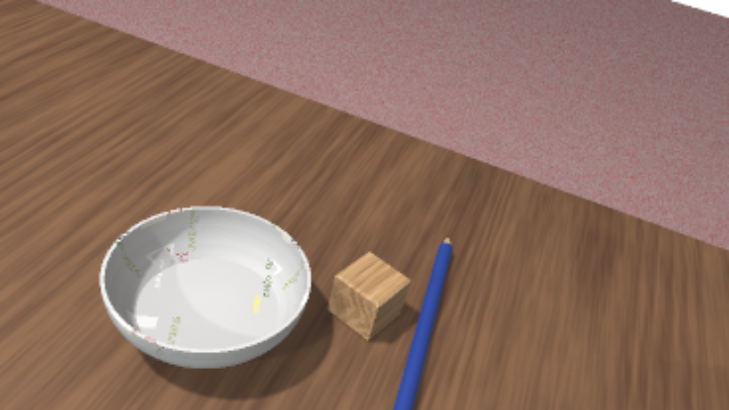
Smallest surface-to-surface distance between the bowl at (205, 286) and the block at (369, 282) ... 0.5 in
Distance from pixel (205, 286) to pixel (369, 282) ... 3.0 in
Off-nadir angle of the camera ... 53 degrees
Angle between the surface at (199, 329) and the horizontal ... 0 degrees
